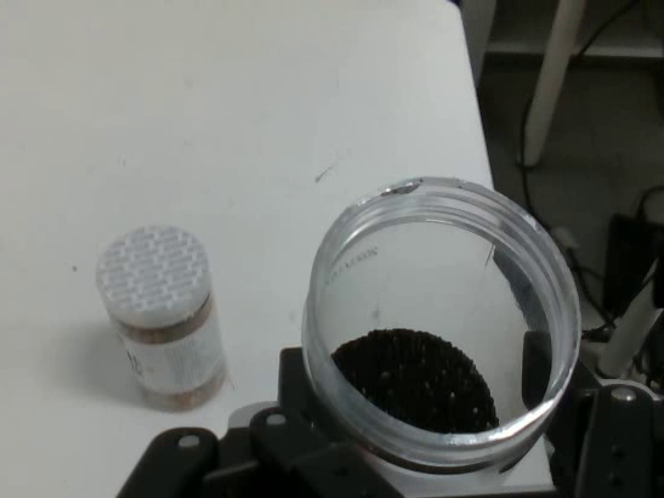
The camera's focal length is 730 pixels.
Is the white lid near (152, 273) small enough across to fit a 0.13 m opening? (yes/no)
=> yes
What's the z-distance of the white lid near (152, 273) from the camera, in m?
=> Depth: 0.415 m.
